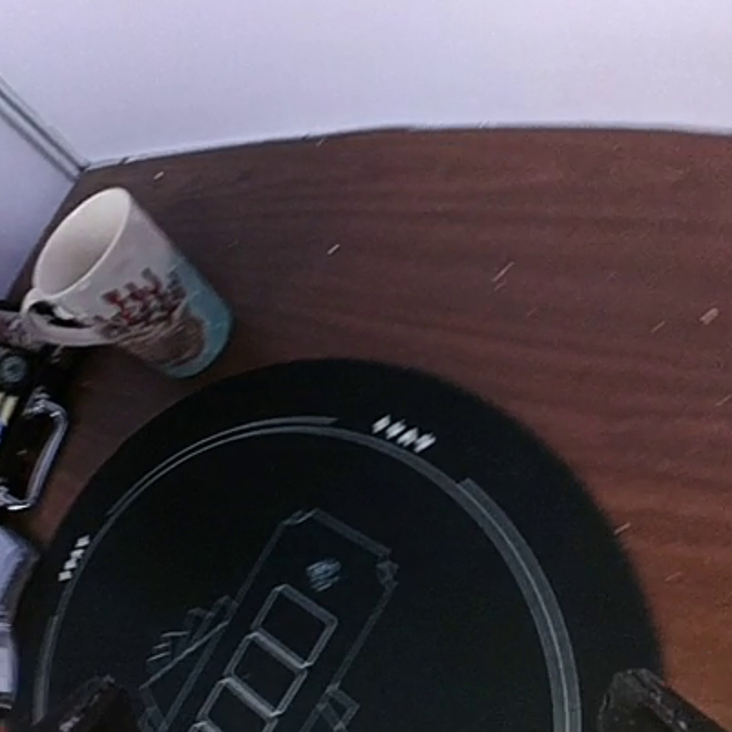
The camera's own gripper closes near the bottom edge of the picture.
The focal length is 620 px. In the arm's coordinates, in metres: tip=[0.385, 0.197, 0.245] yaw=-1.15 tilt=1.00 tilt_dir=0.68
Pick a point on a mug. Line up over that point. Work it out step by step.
Mug: pixel (114, 282)
Where the gripper would land: (542, 711)
Gap right in the image ≈ -0.218 m
Gap up in the image ≈ 0.257 m
Image right, in the arm's axes = (cos(yaw), sin(yaw)) = (cos(-1.15), sin(-1.15)) = (0.408, -0.913)
Image up, in the arm's axes = (-sin(yaw), cos(yaw)) = (0.913, 0.408)
Move = gap right × image right + gap up × image up = -0.218 × (0.408, -0.913) + 0.257 × (0.913, 0.408) = (0.146, 0.304) m
Target = tip + move = (0.385, 0.197) + (0.146, 0.304) = (0.531, 0.501) m
Length of the move = √(0.146² + 0.304²) = 0.337 m
Already lined up (within 0.02 m)? 0.337 ≥ 0.02, so no
